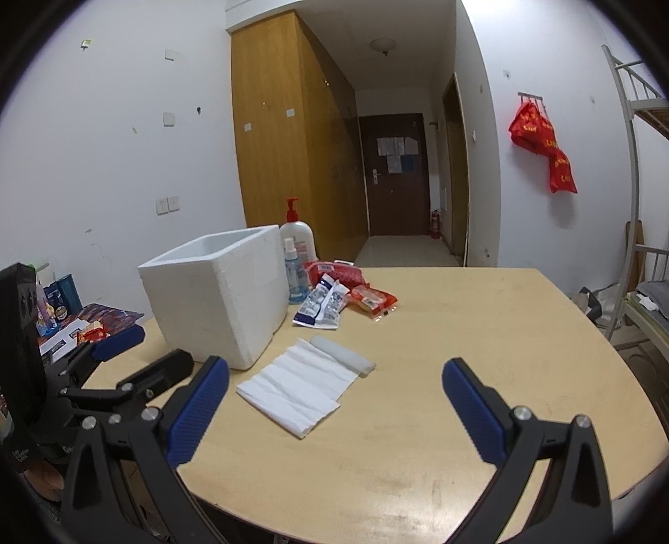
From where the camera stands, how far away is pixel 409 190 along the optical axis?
150.40 inches

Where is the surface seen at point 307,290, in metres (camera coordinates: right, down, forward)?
(-0.057, 0.012, 0.514)

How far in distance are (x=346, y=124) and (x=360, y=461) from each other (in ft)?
10.838

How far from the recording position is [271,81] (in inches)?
55.75

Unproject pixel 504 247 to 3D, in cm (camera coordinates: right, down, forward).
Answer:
(111.3, -24.5, 141.4)

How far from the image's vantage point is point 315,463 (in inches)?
7.51

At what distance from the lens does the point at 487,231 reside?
1641 mm

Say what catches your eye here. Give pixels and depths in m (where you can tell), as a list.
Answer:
- blue spray bottle [292,272]: 0.487 m
- red-pump lotion bottle [298,238]

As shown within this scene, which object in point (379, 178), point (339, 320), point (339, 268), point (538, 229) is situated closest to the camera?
point (339, 320)

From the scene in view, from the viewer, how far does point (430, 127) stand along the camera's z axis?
10.816 feet

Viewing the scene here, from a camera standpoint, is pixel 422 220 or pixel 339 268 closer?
pixel 339 268

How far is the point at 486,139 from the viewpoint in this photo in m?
1.361

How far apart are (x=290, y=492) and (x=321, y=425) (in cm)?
8.1

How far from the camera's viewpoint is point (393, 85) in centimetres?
310.5

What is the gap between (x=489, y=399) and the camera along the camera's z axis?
0.236 ft

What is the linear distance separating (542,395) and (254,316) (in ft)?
1.266

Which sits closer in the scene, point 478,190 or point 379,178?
point 478,190

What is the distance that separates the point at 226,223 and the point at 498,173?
6.190 feet
